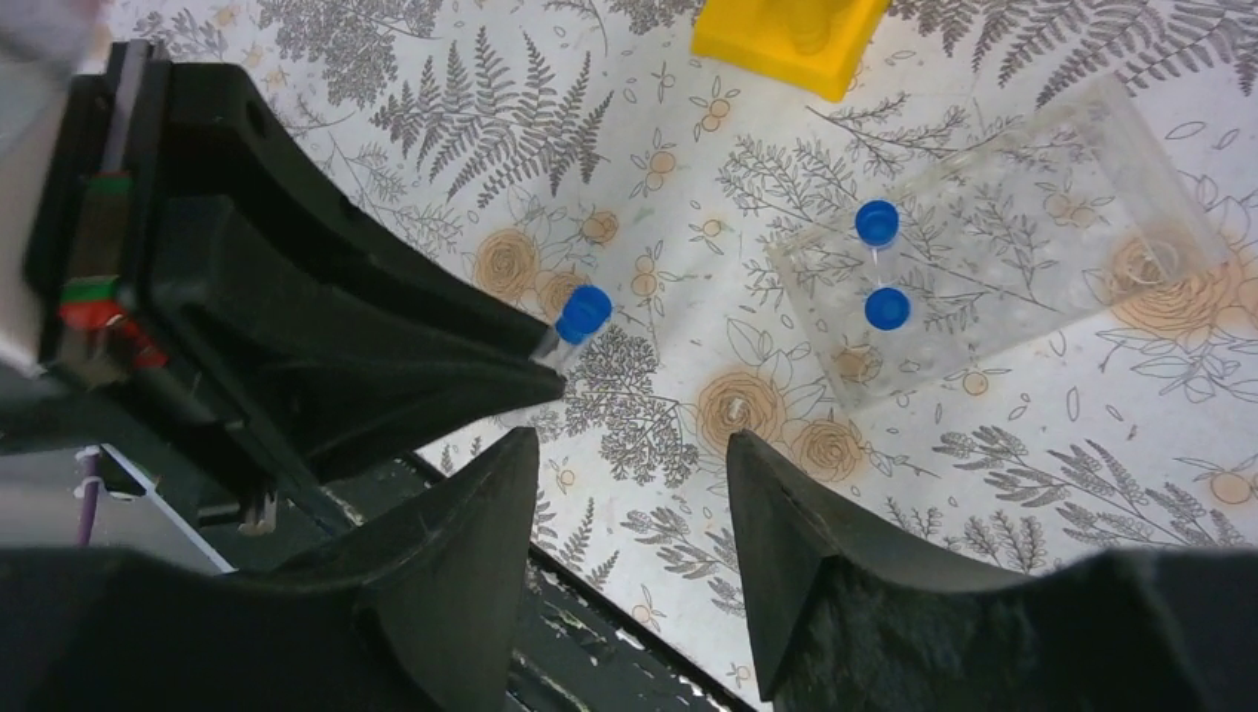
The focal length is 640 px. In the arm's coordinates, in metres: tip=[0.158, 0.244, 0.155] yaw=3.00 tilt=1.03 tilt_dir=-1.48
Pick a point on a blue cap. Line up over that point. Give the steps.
Blue cap: at (588, 310)
Going straight down, the gripper lands at: (758, 436)
Error right in the picture ≈ -0.022 m
Error up in the picture ≈ 0.037 m
Picture right, in the arm's axes = (cos(yaw), sin(yaw)) = (cos(3.00), sin(3.00)) = (-0.990, 0.141)
Picture up, in the arm's axes = (-sin(yaw), cos(yaw)) = (-0.141, -0.990)
Move = error right × picture right + error up × picture up = -0.022 × (-0.990, 0.141) + 0.037 × (-0.141, -0.990) = (0.017, -0.040) m
Goal = tip + move = (0.158, 0.244) + (0.017, -0.040) = (0.175, 0.204) m
Length of the move = √(0.017² + (-0.040)²) = 0.043 m
Lined up to begin with (within 0.02 m)? 0.043 ≥ 0.02, so no
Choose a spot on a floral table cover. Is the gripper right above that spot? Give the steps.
Floral table cover: at (570, 156)
Going straight down, the gripper lands at: (758, 436)
Error right in the picture ≈ -0.092 m
Error up in the picture ≈ 0.145 m
Picture right, in the arm's axes = (cos(yaw), sin(yaw)) = (cos(3.00), sin(3.00)) = (-0.990, 0.141)
Picture up, in the arm's axes = (-sin(yaw), cos(yaw)) = (-0.141, -0.990)
Move = error right × picture right + error up × picture up = -0.092 × (-0.990, 0.141) + 0.145 × (-0.141, -0.990) = (0.071, -0.157) m
Goal = tip + move = (0.158, 0.244) + (0.071, -0.157) = (0.229, 0.087) m
Length of the move = √(0.071² + (-0.157)²) = 0.172 m
Lined up (within 0.02 m)? 0.172 ≥ 0.02, so no
